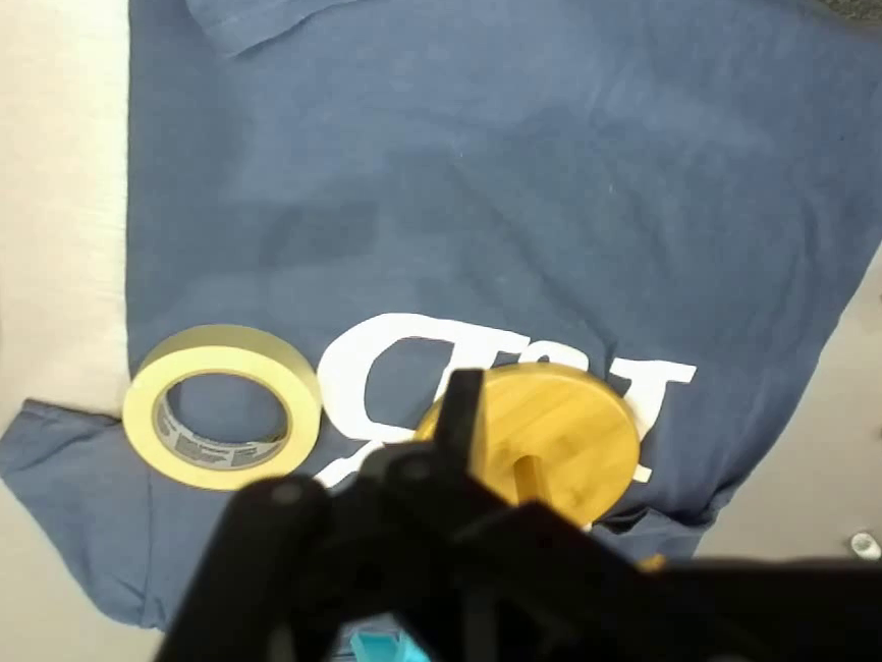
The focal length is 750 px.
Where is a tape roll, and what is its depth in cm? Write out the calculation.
Location: (207, 349)
Endpoints: (124, 399), (319, 414)
Size in the image = sqrt((319 - 124)^2 + (414 - 399)^2) = 196 px
True size ≈ 11.3 cm
Distance = focal length * true size / size in the image = 750 * 11.3 / 196 = 43.2 cm
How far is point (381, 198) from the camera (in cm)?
42.5
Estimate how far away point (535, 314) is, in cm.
47.5
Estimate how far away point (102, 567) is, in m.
0.542
